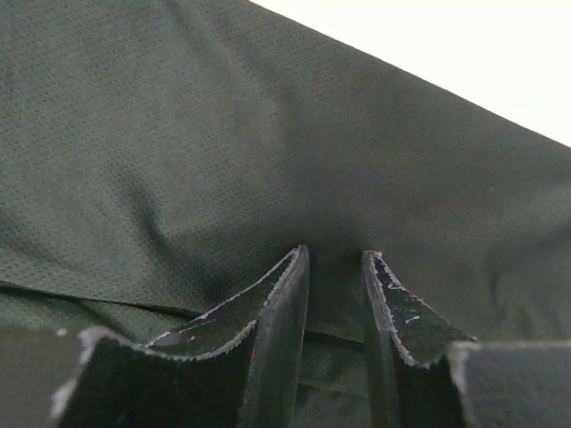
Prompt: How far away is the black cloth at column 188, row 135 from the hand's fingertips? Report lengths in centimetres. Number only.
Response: 6.3

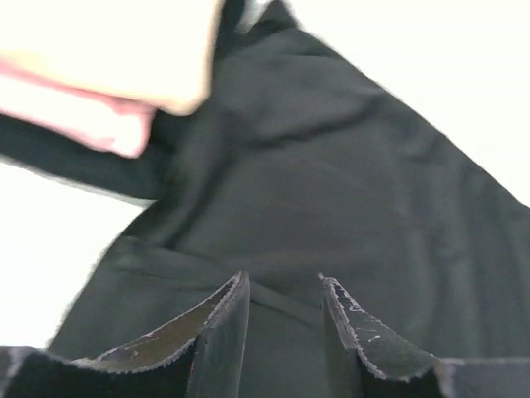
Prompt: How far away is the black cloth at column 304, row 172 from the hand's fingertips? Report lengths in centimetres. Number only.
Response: 17.6

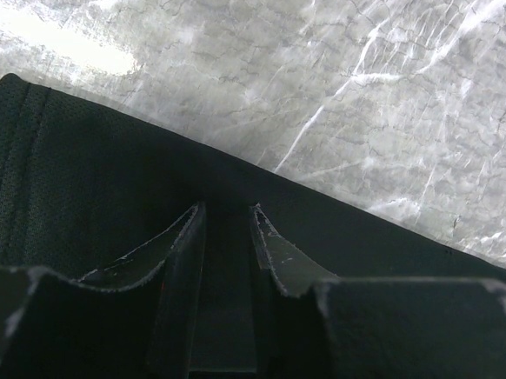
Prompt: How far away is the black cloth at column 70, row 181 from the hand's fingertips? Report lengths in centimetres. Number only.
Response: 6.3

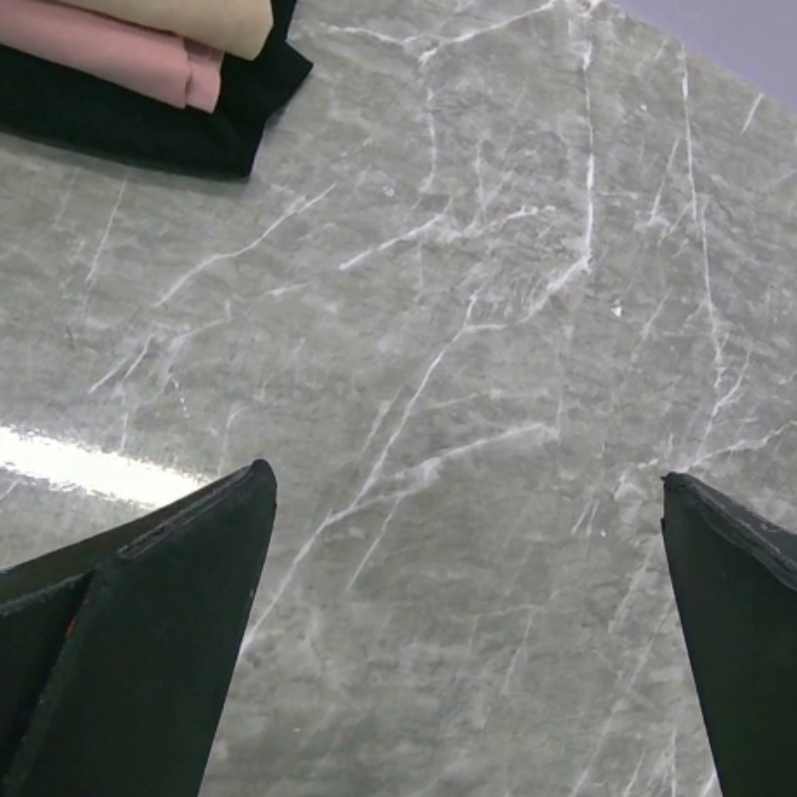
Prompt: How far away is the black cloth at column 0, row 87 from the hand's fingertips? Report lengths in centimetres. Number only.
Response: 32.8

